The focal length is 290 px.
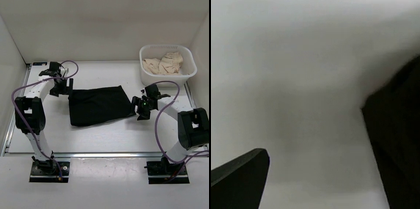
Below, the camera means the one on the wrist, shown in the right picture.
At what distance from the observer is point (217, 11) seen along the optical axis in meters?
0.198

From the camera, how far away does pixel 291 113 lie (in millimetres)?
222

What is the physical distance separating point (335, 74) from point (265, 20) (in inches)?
2.29

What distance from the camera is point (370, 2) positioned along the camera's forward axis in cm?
18.8

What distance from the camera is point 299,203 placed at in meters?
0.255

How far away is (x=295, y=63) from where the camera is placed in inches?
8.16

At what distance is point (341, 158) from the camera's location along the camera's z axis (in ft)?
0.769

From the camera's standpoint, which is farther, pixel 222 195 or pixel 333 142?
pixel 333 142

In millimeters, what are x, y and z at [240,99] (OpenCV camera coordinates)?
(-54, -3, 221)

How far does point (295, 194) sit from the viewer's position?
251 mm

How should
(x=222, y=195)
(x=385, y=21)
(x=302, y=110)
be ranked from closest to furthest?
(x=222, y=195), (x=385, y=21), (x=302, y=110)

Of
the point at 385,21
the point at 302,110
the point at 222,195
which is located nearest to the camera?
the point at 222,195

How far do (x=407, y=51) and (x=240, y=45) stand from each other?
0.376 feet

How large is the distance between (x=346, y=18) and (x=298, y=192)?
14.9 centimetres

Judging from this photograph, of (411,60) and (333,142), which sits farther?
(333,142)

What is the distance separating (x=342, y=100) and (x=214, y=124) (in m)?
0.100

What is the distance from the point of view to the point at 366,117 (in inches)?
8.22

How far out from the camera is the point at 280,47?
20.4 centimetres

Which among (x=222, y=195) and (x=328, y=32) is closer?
(x=222, y=195)

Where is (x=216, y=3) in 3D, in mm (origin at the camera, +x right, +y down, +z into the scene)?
(-62, -63, 197)

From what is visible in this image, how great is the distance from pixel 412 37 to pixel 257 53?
107 millimetres

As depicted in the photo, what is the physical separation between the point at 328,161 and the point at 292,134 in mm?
37

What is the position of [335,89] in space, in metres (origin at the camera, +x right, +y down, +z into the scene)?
(0.016, -0.011, 0.212)
